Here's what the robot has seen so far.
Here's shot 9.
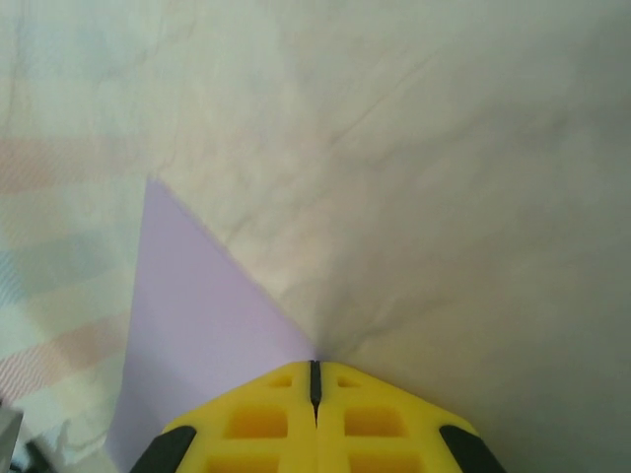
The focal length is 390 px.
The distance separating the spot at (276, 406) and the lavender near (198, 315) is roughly 6.3 cm.
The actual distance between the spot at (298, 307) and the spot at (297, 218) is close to 2.3 cm.
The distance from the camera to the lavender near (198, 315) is 12.6 cm.
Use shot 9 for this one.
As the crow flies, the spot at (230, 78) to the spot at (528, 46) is 6.0 cm.
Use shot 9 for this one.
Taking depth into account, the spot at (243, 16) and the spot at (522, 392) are 8.8 cm apart.
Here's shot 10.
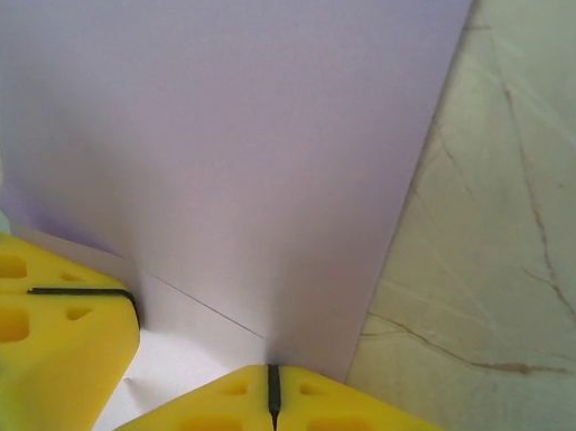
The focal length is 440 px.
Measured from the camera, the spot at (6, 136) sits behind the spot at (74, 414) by 2.1 cm.
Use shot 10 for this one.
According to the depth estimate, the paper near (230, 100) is 7.4 cm from the camera.
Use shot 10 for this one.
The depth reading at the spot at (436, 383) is 7.5 cm.
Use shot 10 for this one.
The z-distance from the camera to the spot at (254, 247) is 8.3 cm.
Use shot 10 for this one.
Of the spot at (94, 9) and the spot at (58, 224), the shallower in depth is the spot at (94, 9).
